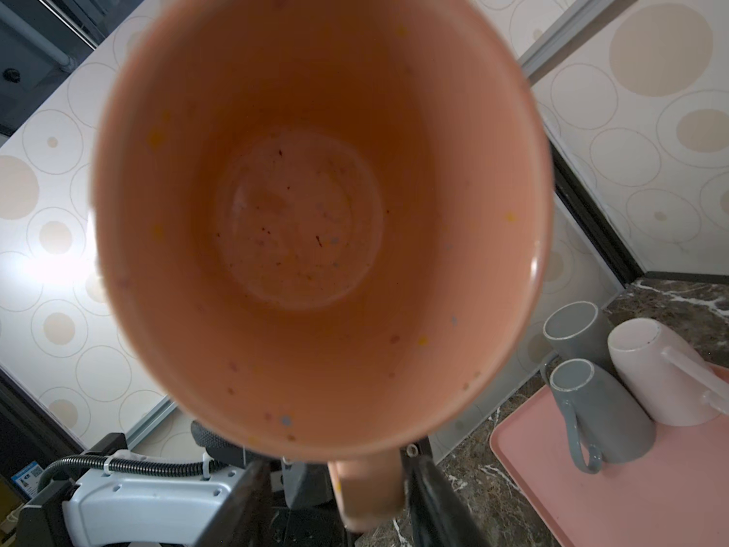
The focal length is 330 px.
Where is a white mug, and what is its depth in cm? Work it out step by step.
Location: (669, 379)
Edges: (645, 409), (697, 353)
Apparent span = √((697 − 645)² + (409 − 353)²) = 76 px
True span ≈ 8.2 cm
Depth = focal length × true span ÷ apparent span = 330 × 8.2 ÷ 76 = 35.6 cm
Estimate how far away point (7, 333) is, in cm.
60.7
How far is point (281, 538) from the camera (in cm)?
25.1
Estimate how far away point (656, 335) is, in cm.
36.5
